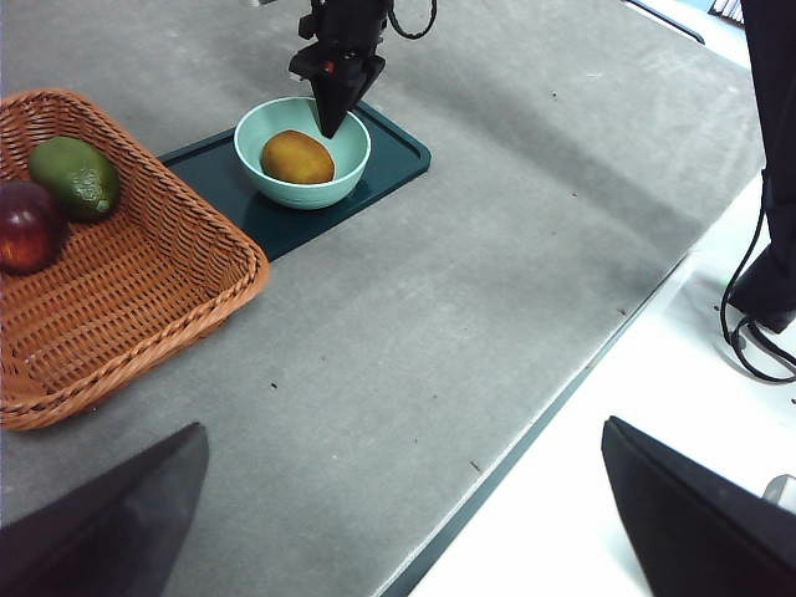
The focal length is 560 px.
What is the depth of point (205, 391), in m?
0.406
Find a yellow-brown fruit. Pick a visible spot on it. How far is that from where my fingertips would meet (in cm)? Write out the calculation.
Where the fingertips would meet: at (412, 434), depth: about 12.3 cm
Yellow-brown fruit: at (296, 157), depth: about 51.0 cm
Forward = object depth - fingertip depth = 51.0 - 12.3 = 38.7 cm
Right of the fingertips: about -10.1 cm
Down from the fingertips: about -15.8 cm
Total distance = sqrt(forward^2 + right^2 + down^2) = sqrt(38.7^2 + (-10.1)^2 + (-15.8)^2) = 43.0 cm
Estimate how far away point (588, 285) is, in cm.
53.7
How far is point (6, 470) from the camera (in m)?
0.351
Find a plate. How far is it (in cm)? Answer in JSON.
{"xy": [392, 154], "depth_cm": 60.7}
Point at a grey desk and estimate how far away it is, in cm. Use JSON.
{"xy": [498, 275], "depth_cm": 52.5}
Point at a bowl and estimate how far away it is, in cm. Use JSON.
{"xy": [255, 124], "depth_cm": 52.6}
